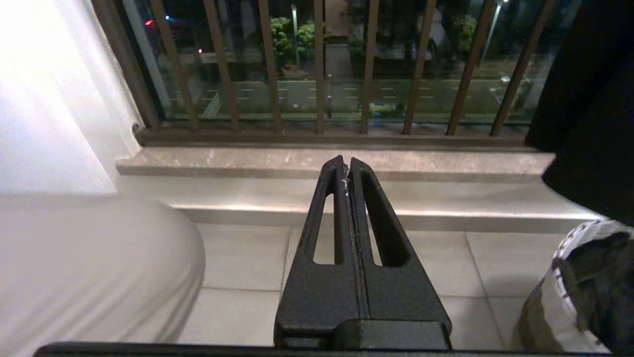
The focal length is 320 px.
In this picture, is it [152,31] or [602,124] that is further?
[152,31]

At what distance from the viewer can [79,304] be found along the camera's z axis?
0.258 meters

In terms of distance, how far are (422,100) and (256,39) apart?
48.2 cm

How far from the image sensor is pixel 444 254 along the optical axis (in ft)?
3.348

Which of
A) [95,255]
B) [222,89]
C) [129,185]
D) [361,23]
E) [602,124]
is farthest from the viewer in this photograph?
[129,185]

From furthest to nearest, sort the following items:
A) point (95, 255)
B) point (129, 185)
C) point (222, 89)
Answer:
point (129, 185), point (222, 89), point (95, 255)

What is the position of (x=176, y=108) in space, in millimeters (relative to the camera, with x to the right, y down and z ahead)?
(-441, -228, 1012)

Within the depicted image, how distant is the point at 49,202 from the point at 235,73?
0.667 meters

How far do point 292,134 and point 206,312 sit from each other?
56.2 centimetres

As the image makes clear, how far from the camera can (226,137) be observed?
3.195ft

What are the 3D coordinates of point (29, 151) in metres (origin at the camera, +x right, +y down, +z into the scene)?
(-0.702, -0.072, 0.786)

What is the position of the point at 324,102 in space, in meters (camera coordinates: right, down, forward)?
(0.017, -0.222, 0.909)

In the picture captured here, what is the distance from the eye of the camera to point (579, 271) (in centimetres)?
66.0

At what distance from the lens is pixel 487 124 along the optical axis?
953 mm

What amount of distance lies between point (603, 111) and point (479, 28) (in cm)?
45.0

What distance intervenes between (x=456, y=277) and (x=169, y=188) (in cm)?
93.3

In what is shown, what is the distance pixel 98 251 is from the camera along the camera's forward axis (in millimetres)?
276

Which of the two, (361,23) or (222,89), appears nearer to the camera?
(361,23)

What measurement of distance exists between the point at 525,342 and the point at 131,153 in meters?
1.197

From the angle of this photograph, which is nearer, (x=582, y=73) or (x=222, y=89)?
(x=582, y=73)

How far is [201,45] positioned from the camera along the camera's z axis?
85.2 cm

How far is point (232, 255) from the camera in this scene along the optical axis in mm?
1040

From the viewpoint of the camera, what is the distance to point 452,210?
1042 mm
